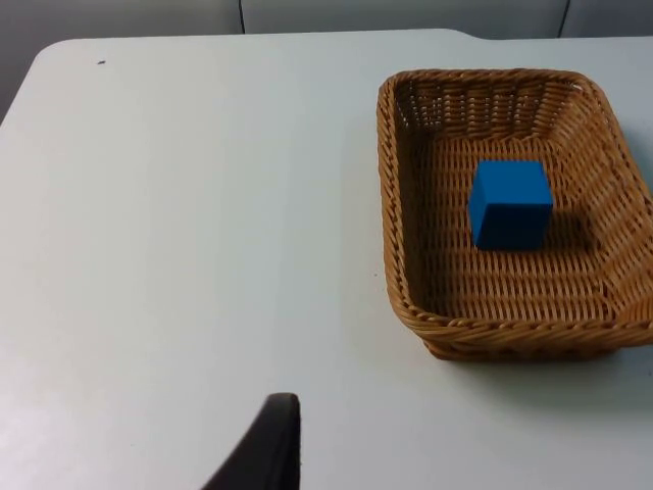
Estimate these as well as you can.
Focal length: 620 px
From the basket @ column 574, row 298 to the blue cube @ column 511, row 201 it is 9 cm.
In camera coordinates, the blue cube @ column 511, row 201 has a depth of 47 cm.
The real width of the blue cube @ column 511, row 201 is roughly 7 cm.
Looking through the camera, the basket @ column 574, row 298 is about 47 cm away.
